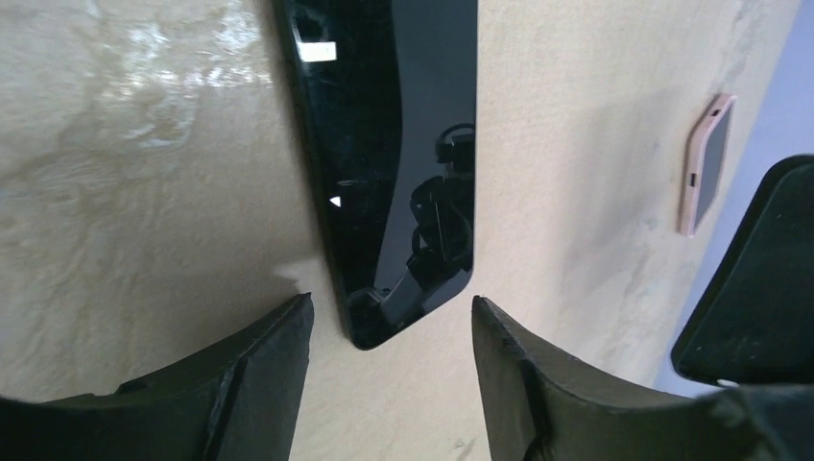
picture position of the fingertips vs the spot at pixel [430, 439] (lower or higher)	higher
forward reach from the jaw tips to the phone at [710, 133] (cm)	23.4
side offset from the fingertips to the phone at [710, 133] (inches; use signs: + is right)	11.0
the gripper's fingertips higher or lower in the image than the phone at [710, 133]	lower
